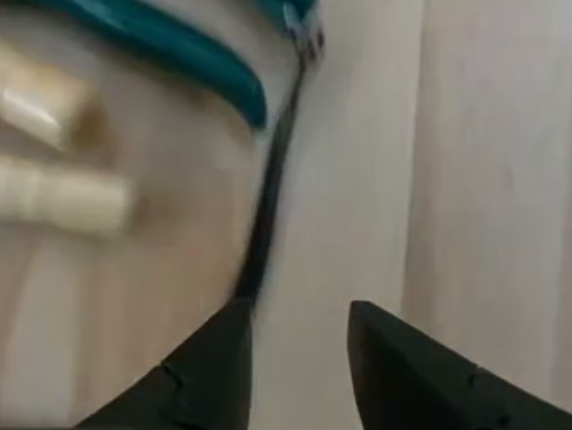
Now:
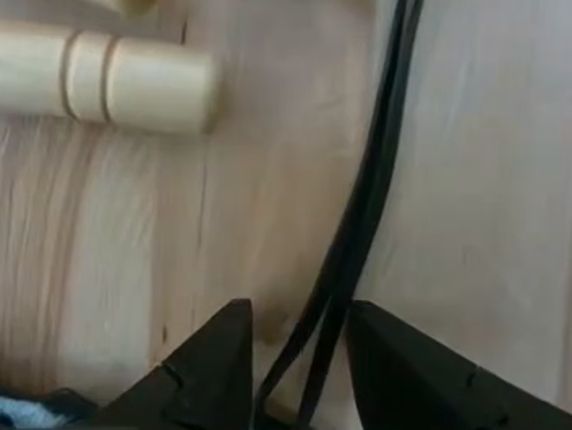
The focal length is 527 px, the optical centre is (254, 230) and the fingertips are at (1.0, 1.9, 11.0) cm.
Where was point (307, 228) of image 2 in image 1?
[201, 310]
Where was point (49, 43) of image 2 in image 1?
[4, 163]
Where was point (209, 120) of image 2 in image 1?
[126, 224]
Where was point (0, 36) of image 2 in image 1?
out of view
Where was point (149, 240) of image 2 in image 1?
[77, 320]
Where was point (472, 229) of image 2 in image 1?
[326, 312]
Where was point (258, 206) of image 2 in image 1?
[164, 293]
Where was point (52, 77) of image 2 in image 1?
[6, 188]
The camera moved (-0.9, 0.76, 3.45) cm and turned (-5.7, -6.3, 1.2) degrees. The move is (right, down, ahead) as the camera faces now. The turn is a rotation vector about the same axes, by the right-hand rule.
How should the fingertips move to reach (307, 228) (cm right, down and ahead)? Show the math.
Match in image 1: (201, 310)
Lens distortion: small
Corrected for the turn = (201, 310) rotated by (5.7, 6.3, -1.2) degrees = (261, 257)
Parallax in x = 261 - 307 = -46 px
Pixels from centre = 261 - 254 = 7 px
Depth = (focal length * move right - pixels from centre * move ahead) / parallax = (527 * (-0.9) - 7 * 3.45) / (-46) = (-474.3 - 24.15) / (-46) = -498.45 / (-46) = 10.8 cm
Right of the camera = (x - centre x) * depth / focal length = (307 - 254) * 10.8 / 527 = 1.1 cm
Down from the camera = (y - centre y) * depth / focal length = (228 - 230) * 10.8 / 527 = 0.0 cm
From the fingertips = (right, down, depth) - fingertips = (1.1, 0.0, 10.8) - (1.0, 1.9, 11.0) = (0.1, -1.9, -0.2) cm
Is that point where the fingertips would close? no
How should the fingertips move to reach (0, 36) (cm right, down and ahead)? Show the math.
Match in image 1: out of view, so can't triangulate
Depth ≈ 9.1 cm
Right of the camera = (x - centre x) * depth / focal length = (0 - 254) * 9.1 / 527 = -4.4 cm
Down from the camera = (y - centre y) * depth / focal length = (36 - 230) * 9.1 / 527 = -3.3 cm
From the fingertips = (right, down, depth) - fingertips = (-4.4, -3.3, 9.1) - (1.0, 1.9, 11.0) = (-5.4, -5.2, -1.9) cm
Is that point where the fingertips would close? no
